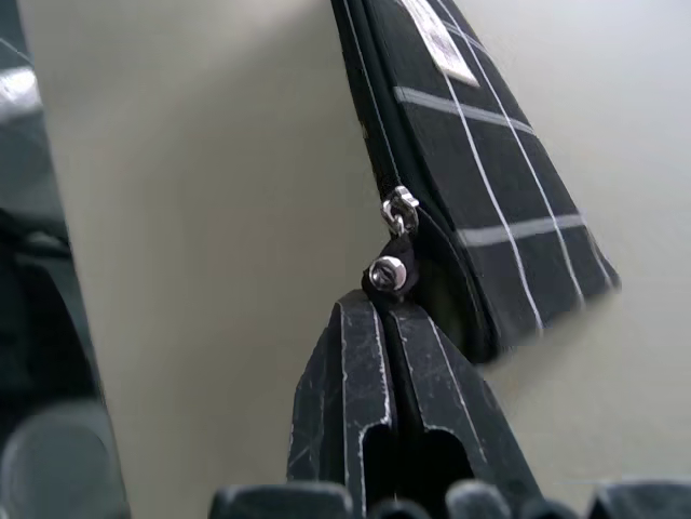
- Which is the far one, the spot at x=477, y=229 or the spot at x=654, y=475?
= spot at x=654, y=475
- how far away is the spot at x=513, y=284 from the camera in this shot
[cm] Digits only.
= 10.6
- Which object has the greater depth, the spot at x=502, y=346 or the spot at x=495, y=178?
= spot at x=495, y=178
- depth from camera for the spot at x=500, y=264
[cm] Digits only.
= 10.6
